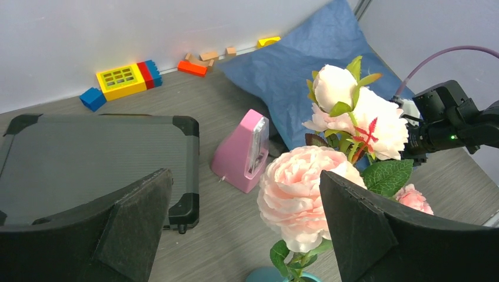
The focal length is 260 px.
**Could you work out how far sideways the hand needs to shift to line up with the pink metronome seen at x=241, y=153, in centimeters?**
Left 1.1 cm.

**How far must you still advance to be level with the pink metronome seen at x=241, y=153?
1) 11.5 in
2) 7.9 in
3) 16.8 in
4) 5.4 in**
2) 7.9 in

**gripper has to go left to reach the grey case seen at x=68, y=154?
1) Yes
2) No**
1) Yes

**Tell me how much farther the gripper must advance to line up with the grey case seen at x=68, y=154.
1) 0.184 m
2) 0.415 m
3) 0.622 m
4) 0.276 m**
1) 0.184 m

